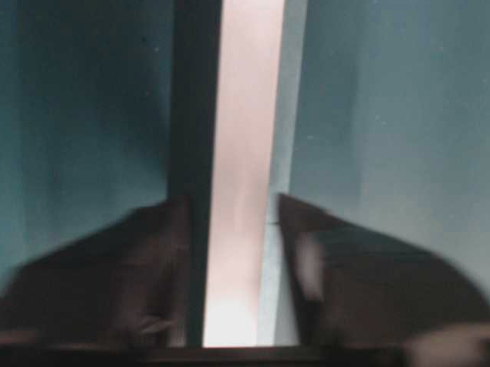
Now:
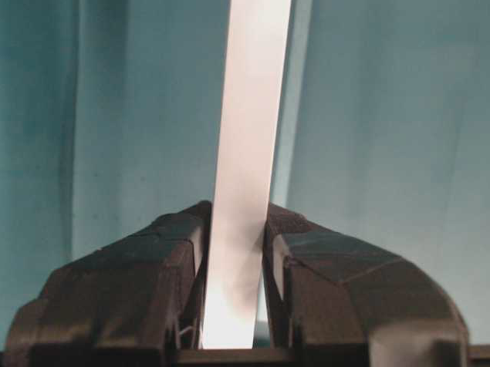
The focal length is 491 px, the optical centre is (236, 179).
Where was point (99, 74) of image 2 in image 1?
out of view
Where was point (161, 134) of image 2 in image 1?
out of view
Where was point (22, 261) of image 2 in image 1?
out of view
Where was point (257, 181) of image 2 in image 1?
moved
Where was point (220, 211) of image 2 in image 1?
moved
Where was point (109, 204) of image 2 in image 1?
out of view
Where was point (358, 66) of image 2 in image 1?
out of view
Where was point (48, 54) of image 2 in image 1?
out of view
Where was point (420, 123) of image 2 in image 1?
out of view
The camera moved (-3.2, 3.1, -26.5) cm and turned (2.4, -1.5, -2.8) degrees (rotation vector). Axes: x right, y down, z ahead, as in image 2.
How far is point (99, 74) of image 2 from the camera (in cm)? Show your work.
Same point in image 1: out of view, so can't triangulate
Depth ≈ 41.4 cm
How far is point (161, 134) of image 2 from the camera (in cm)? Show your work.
Same point in image 1: out of view, so can't triangulate
Depth ≈ 42.4 cm
